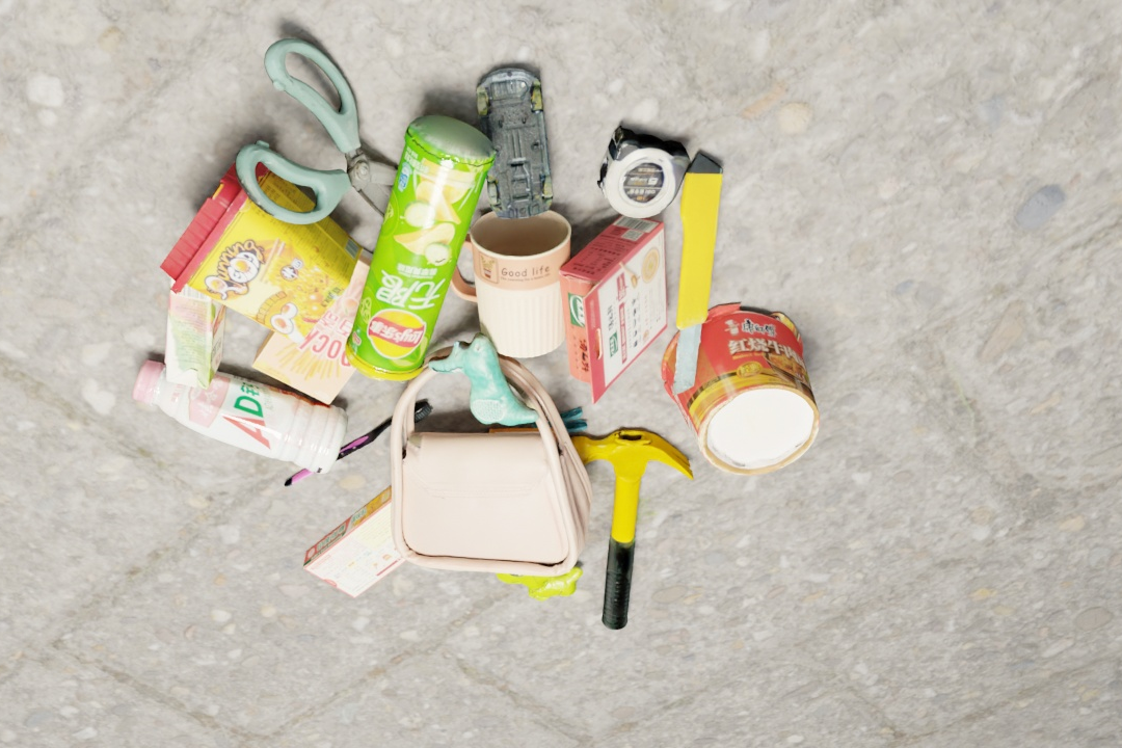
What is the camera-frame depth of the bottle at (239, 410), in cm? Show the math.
Edges: (136, 380), (342, 445)
Physical span across the view ≈ 20.7 cm
Span in pixels = √((342 − 136)² + (445 − 380)²) = 216 px
Focal length ≈ 950 px
Depth = focal length × physical span ÷ span in pixels = 950 × 20.7 ÷ 216 = 91.0 cm
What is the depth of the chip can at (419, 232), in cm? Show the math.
Edges: (456, 119), (370, 376)
Physical span across the view ≈ 22.1 cm
Span in pixels = √((456 − 370)² + (376 − 119)²) = 271 px
Depth = focal length × physical span ÷ span in pixels = 950 × 22.1 ÷ 271 = 77.5 cm
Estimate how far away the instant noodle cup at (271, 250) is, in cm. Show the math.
Edges: (196, 213), (331, 307)
Physical span across the view ≈ 13.2 cm
Span in pixels = √((331 − 196)² + (307 − 213)²) = 165 px
Depth = focal length × physical span ÷ span in pixels = 950 × 13.2 ÷ 165 = 76.0 cm
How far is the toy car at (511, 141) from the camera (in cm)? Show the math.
Edges: (505, 67), (525, 217)
Physical span across the view ≈ 12.2 cm
Span in pixels = √((525 − 505)² + (217 − 67)²) = 151 px
Depth = focal length × physical span ÷ span in pixels = 950 × 12.2 ÷ 151 = 76.8 cm
